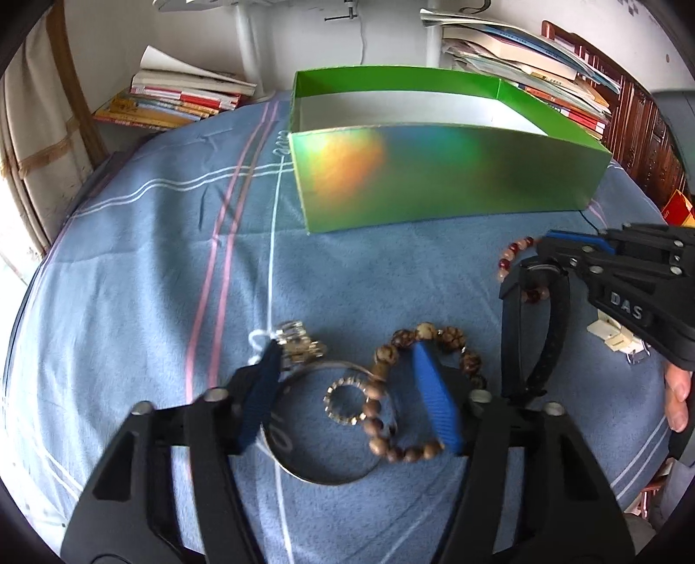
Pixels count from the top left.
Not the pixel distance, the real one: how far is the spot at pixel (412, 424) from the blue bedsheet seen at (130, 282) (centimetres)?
Around 21.8 centimeters, point to point.
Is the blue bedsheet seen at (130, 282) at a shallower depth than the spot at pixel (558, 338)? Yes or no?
No.
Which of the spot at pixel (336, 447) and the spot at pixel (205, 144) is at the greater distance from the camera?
The spot at pixel (205, 144), I'd say.
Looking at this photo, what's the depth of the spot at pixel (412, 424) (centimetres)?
10.5 centimeters or so.
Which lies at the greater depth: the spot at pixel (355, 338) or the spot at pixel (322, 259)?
That would be the spot at pixel (322, 259).
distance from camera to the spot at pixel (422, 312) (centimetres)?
Roughly 13.9 centimeters.
